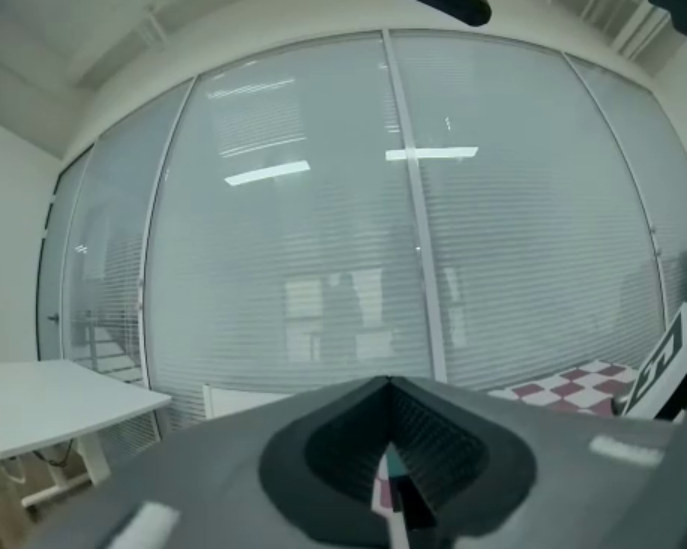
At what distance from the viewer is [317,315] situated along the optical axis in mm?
631

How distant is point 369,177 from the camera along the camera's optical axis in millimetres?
649

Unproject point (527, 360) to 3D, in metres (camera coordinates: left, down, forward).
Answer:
(-0.521, 0.263, 0.504)

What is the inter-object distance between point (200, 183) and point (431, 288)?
889 mm

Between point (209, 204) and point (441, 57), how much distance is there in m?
1.112

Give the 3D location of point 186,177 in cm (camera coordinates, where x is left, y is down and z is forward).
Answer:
(63.5, -37.0, 79.1)

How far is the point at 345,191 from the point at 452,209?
0.324 metres

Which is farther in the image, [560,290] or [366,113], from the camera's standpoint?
[366,113]

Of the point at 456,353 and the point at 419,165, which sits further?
the point at 419,165

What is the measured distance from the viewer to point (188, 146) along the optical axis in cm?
82.0

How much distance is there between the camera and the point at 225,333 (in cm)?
67.6

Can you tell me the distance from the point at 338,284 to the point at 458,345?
14.69 inches

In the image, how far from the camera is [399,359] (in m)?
0.578

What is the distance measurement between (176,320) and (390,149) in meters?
0.920

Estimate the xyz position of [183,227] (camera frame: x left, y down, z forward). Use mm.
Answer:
(591, -164, 759)

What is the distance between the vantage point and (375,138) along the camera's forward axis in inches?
26.07

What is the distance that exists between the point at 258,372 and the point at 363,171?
2.239 ft

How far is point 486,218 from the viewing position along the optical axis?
1.872 ft

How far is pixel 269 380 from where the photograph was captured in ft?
2.087

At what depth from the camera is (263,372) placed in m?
0.641

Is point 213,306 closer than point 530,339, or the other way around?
point 530,339
